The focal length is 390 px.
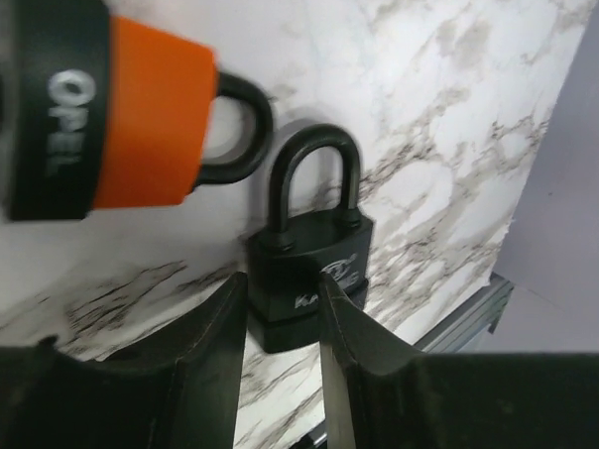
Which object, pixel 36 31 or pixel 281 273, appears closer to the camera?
pixel 36 31

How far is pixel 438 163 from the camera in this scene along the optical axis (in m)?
0.206

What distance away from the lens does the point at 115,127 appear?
7.4 centimetres

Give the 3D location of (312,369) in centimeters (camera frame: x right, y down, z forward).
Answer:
(0.8, 8.8, 23.5)

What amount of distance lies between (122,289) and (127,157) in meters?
0.060

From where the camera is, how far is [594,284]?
1.223 feet

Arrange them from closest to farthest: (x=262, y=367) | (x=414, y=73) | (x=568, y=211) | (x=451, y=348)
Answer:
(x=414, y=73)
(x=262, y=367)
(x=568, y=211)
(x=451, y=348)

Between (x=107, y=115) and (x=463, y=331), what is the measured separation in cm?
41.4

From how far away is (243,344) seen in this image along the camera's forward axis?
12.3 cm

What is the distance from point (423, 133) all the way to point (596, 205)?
26.0 centimetres

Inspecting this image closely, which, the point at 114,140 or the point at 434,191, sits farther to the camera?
the point at 434,191

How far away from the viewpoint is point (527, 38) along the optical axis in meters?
0.199

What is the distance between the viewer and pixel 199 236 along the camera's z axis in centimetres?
13.1

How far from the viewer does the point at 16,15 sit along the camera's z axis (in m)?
0.061

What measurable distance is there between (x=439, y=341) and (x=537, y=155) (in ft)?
0.603

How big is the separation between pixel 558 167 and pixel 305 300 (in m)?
0.321

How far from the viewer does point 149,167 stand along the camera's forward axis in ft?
0.276

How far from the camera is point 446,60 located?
167 millimetres

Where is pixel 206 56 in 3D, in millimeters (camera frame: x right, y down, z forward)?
(-20, -36, 83)

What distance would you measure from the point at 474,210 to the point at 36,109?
262 mm

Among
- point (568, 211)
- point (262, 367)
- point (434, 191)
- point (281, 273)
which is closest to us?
point (281, 273)

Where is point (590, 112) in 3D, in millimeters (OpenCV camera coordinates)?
(236, -91, 314)

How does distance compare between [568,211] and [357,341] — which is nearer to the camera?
[357,341]
